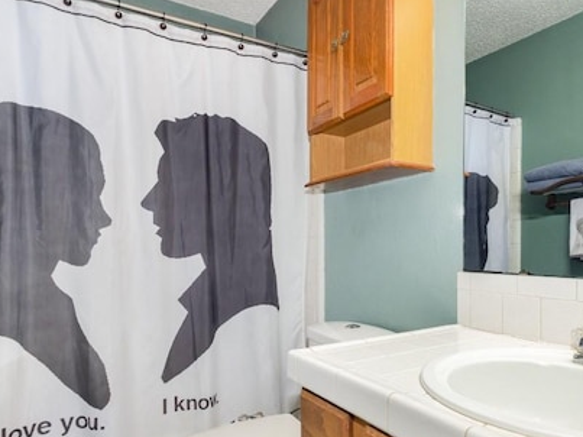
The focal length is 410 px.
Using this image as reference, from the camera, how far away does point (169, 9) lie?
8.23ft

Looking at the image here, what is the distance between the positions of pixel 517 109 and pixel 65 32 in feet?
4.95

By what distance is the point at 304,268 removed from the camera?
1865 mm

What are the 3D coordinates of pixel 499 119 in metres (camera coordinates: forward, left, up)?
(1.12, -0.59, 0.28)

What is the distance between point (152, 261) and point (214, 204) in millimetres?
321

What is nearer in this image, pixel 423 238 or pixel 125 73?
pixel 423 238

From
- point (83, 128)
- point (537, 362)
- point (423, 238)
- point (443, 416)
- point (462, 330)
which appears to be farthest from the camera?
point (83, 128)

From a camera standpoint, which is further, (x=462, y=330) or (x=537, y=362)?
(x=462, y=330)

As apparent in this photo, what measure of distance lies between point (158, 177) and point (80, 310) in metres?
0.55

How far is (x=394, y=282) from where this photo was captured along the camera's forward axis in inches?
56.9

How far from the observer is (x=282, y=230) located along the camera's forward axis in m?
1.83

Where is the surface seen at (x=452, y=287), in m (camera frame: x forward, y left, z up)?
(1.20, -0.49, -0.21)

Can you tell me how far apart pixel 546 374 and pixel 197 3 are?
251 centimetres

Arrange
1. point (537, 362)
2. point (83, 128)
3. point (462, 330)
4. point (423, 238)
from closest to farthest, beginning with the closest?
point (537, 362) → point (462, 330) → point (423, 238) → point (83, 128)

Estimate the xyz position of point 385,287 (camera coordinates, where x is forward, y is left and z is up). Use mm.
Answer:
(1486, -355, -259)

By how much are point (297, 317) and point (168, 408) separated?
2.04ft

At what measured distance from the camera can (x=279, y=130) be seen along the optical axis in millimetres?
1854

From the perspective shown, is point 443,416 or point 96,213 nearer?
point 443,416

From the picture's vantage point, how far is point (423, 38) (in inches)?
50.0

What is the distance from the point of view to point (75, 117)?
1568 mm

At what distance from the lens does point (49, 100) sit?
154 cm

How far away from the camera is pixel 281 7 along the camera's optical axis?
7.68ft

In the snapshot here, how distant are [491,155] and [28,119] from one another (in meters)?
1.49
